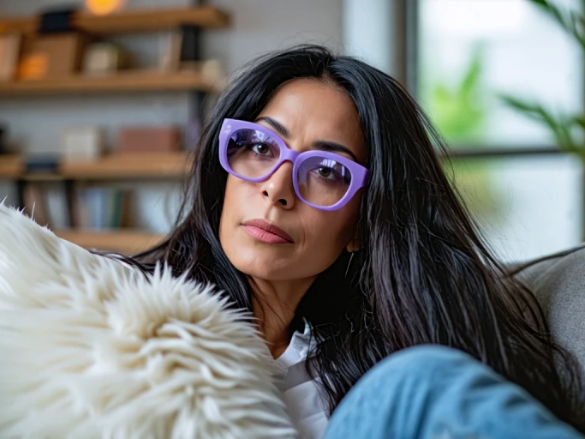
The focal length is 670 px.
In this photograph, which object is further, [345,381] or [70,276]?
[345,381]

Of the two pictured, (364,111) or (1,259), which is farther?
(364,111)

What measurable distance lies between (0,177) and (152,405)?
11.7ft

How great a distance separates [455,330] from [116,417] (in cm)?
48

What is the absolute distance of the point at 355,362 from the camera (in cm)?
105

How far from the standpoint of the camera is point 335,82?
115cm

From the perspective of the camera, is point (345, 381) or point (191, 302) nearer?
point (191, 302)

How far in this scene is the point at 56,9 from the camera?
145 inches

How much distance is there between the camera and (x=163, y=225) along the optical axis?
12.0 feet

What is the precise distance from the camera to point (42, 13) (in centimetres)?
363

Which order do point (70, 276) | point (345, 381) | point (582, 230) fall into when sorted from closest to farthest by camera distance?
point (70, 276) < point (345, 381) < point (582, 230)

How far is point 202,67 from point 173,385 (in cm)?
293

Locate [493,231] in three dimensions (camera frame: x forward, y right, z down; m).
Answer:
(1.42, 0.43, 0.03)

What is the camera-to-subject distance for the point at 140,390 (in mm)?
726

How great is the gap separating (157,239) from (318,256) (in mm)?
2209

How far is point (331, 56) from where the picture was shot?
3.98 feet

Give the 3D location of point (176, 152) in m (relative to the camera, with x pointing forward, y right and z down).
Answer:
(3.54, -0.61, -0.36)

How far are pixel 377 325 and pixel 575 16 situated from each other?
1.26 metres

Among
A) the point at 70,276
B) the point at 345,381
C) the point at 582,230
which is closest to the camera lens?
the point at 70,276

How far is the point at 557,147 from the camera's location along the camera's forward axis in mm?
3254

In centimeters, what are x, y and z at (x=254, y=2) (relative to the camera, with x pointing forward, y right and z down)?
(356, -20, -116)

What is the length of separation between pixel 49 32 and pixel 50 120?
50cm

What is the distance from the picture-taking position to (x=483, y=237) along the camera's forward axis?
1.16m
